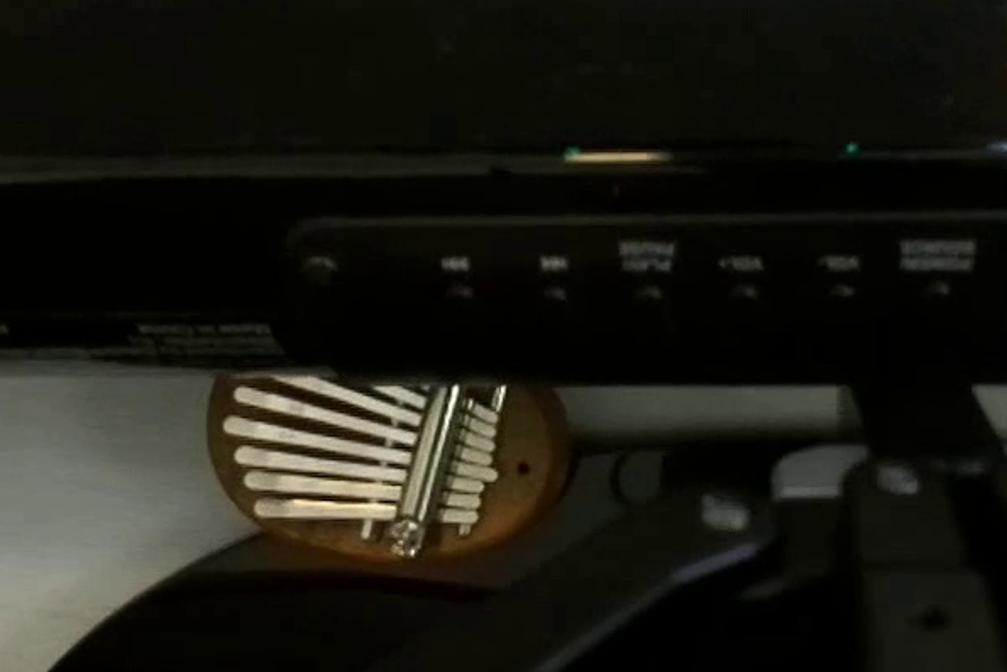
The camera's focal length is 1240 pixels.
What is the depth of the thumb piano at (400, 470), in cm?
23.8
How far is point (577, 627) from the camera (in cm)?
10.3
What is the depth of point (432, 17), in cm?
19.1
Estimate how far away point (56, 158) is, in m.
0.172
